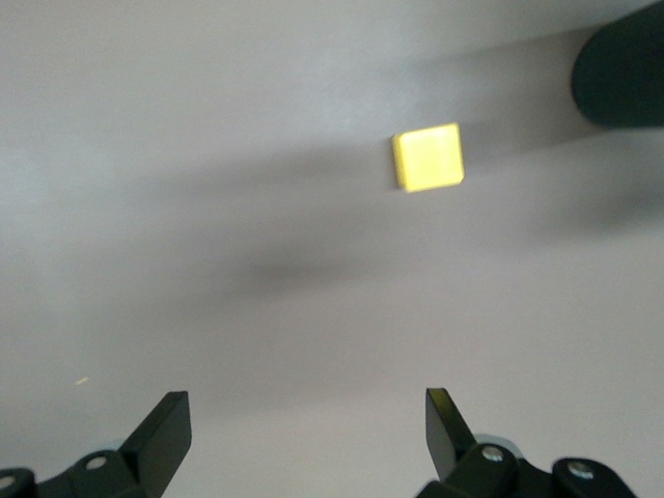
1. Next: the surface at [230, 444] or the surface at [170, 232], which is closer to the camera?
The surface at [170, 232]
